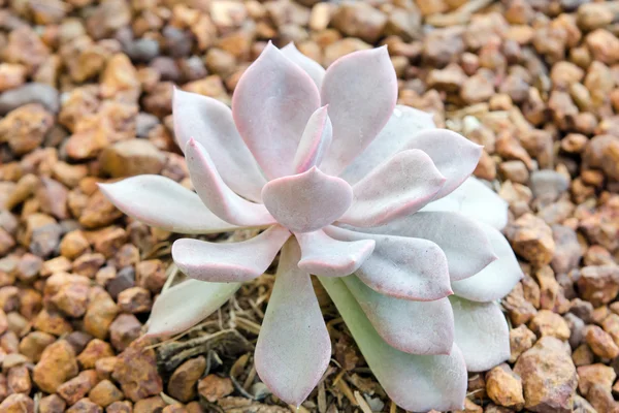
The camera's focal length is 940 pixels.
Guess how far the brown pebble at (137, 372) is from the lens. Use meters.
Around 0.288 m.
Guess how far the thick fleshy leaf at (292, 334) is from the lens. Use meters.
Around 0.263 m.
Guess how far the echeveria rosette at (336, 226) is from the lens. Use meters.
Around 0.281 m.
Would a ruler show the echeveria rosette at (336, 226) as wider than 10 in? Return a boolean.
False
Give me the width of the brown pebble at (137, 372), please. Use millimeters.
Around 13 mm.
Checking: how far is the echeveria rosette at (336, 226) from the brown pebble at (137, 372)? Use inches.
Around 3.0 in.
